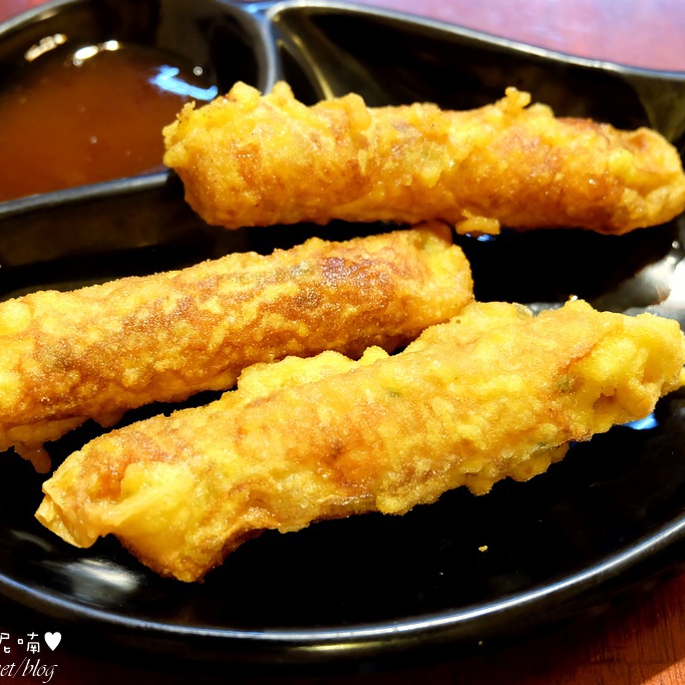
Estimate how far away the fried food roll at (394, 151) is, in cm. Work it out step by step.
Opposite edges: (163, 158), (683, 165)
Real size: about 12.4 cm
Size in pixels = sqrt((683 - 163)^2 + (165 - 158)^2) = 520 px
Focal length: about 1080 px
Depth = focal length * real size / size in pixels = 1080 * 12.4 / 520 = 25.8 cm
